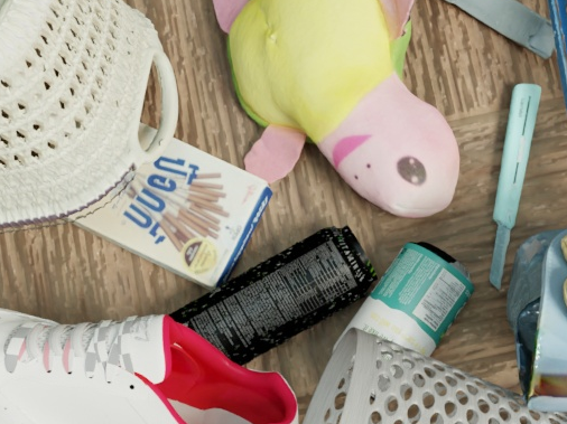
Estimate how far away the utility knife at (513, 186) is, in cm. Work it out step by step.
Edges: (527, 83), (496, 288)
Real span parallel to the image plane ≈ 14.1 cm
Span in pixels = √((527 − 496)² + (288 − 83)²) = 207 px
Focal length ≈ 1030 px
Depth = focal length × real span ÷ span in pixels = 1030 × 14.1 ÷ 207 = 70.2 cm
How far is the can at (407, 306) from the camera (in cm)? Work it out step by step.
Edges: (342, 339), (471, 281)
Real span parallel to the image plane ≈ 9.1 cm
Span in pixels = √((471 − 342)² + (339 − 281)²) = 141 px
Depth = focal length × real span ÷ span in pixels = 1030 × 9.1 ÷ 141 = 66.5 cm
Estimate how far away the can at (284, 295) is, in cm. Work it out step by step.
Edges: (204, 338), (364, 250)
Real span parallel to the image plane ≈ 11.8 cm
Span in pixels = √((364 − 204)² + (338 − 250)²) = 183 px
Depth = focal length × real span ÷ span in pixels = 1030 × 11.8 ÷ 183 = 66.4 cm
